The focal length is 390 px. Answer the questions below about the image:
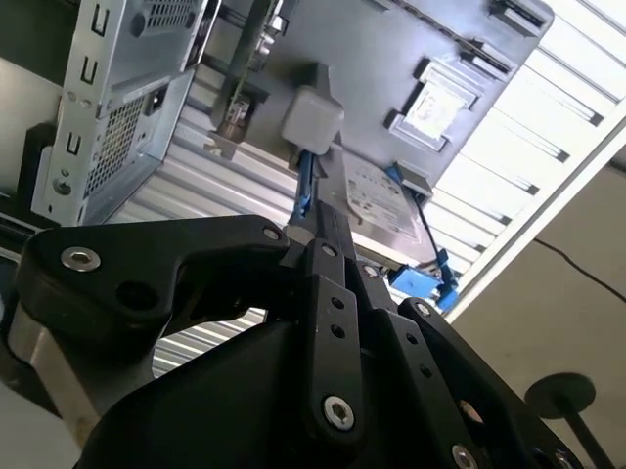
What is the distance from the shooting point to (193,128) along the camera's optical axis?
13.88 inches

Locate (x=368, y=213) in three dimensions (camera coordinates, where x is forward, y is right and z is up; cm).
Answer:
(26.7, 3.8, 1.4)

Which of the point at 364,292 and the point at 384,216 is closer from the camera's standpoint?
the point at 364,292

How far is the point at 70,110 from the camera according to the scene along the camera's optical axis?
0.178 m

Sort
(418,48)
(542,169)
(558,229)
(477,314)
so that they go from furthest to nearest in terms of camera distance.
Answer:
(477,314) → (558,229) → (542,169) → (418,48)

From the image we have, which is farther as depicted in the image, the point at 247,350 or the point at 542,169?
the point at 542,169

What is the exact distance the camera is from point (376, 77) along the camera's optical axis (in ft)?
1.052

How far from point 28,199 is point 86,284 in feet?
0.596

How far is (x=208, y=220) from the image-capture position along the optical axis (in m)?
0.100

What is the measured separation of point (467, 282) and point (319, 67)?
29.3cm

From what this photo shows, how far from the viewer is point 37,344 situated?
6.9 cm

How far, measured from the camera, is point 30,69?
185 millimetres

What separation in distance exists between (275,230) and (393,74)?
10.04 inches

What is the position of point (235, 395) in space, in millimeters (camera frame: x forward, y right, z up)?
(65, -13, -27)

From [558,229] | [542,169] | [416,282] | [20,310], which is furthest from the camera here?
[558,229]

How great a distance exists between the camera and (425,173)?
36.6 centimetres

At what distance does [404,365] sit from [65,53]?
24.9 centimetres

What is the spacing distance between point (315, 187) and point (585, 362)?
198.1cm

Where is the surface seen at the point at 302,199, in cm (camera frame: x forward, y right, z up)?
(24.3, -0.6, 2.1)

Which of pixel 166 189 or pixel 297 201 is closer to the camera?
pixel 297 201

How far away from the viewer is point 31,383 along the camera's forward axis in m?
0.073

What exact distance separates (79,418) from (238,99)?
0.802ft

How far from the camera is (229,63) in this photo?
0.324 meters
